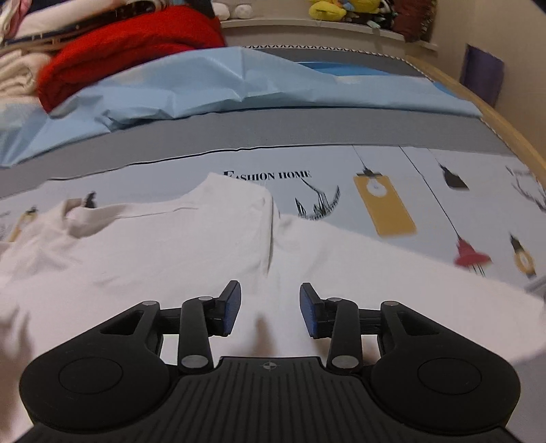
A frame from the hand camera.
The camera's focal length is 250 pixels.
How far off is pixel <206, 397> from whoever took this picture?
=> 4 centimeters.
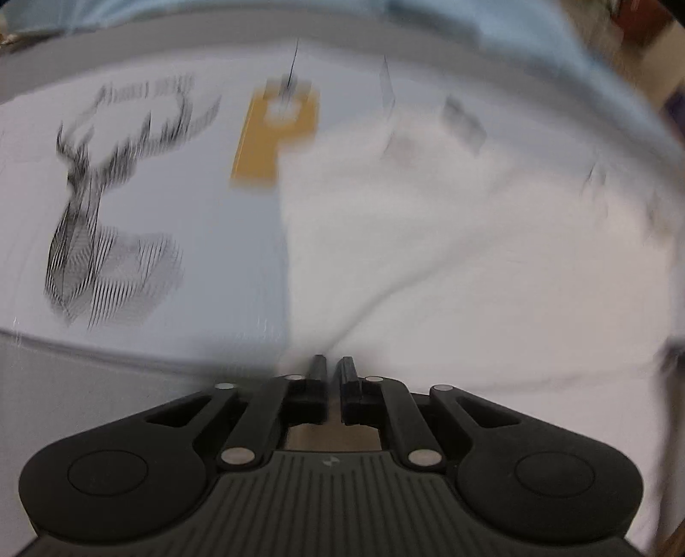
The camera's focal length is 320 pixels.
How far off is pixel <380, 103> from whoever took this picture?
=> 26 centimeters.
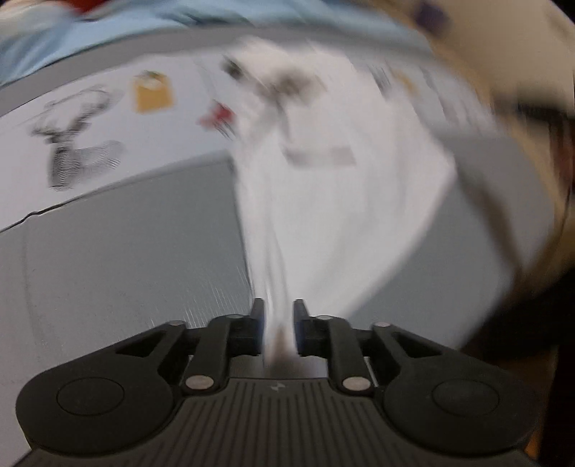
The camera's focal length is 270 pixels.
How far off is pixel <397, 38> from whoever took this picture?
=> 77 centimeters.
